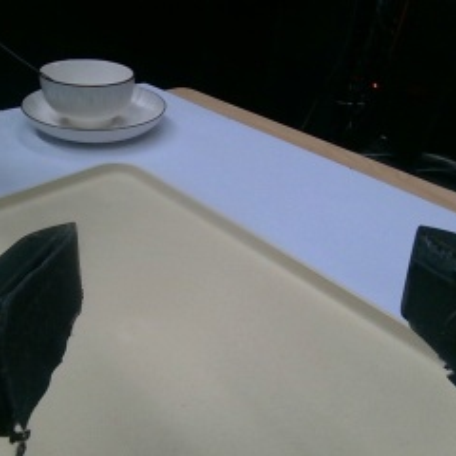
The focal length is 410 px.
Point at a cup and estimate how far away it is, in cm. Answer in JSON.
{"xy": [94, 105], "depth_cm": 47.3}
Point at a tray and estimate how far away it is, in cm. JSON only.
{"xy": [232, 358], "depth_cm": 25.7}
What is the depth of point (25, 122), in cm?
52.5
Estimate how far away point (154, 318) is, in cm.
27.8
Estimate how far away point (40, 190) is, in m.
0.384
